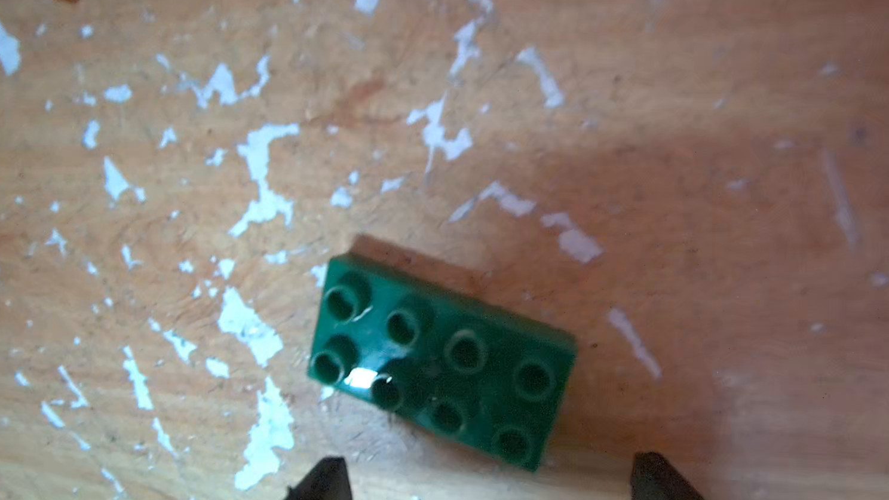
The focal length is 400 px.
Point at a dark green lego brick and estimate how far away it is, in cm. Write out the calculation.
Location: (451, 362)
Opposite edges: (319, 317), (558, 405)
Size in the image = √((558 − 319)² + (405 − 317)²) = 255 px
Physical size ≈ 6.1 cm
Depth = focal length × physical size ÷ size in the image = 400 × 6.1 ÷ 255 = 9.6 cm
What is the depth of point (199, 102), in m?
0.112
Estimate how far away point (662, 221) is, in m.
0.093
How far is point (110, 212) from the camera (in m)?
0.124
